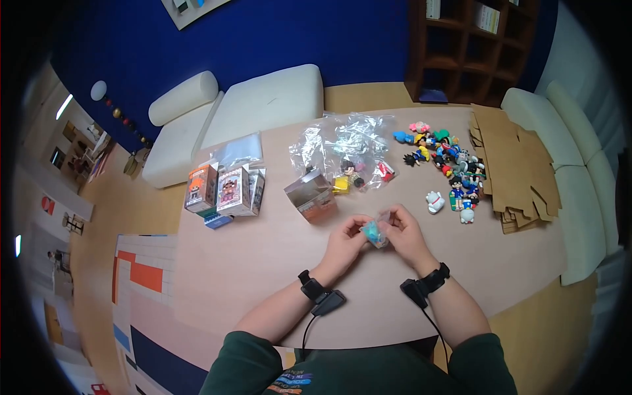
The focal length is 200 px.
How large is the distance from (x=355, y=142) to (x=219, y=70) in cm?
211.8

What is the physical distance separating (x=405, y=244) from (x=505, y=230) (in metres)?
0.320

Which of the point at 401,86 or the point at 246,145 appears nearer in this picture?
the point at 246,145

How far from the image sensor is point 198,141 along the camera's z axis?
1.499 metres

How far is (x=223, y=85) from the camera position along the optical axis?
5.863ft

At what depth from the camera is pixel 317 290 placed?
368 millimetres

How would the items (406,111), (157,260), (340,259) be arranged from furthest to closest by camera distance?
(157,260) > (406,111) > (340,259)

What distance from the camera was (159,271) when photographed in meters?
1.379

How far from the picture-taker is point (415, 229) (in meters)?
0.355

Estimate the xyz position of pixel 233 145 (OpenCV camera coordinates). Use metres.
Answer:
(-0.305, -0.188, 0.638)

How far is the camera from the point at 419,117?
58.1 cm

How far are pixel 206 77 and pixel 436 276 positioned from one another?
87.07 inches

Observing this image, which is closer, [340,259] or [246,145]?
[340,259]

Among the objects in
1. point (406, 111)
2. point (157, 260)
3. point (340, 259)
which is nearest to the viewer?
point (340, 259)

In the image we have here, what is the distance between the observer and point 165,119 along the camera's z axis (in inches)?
64.48

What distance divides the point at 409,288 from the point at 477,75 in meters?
2.079

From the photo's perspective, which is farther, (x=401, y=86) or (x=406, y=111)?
(x=401, y=86)

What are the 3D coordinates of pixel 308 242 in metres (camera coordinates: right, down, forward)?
(-0.032, 0.099, 0.468)

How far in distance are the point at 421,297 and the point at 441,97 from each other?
1968mm

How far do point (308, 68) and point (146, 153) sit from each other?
311.1 centimetres

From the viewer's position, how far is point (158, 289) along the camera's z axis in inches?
51.83

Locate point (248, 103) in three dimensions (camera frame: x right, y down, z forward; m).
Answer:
(-0.580, -0.756, 1.397)

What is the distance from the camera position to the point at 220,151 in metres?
0.642
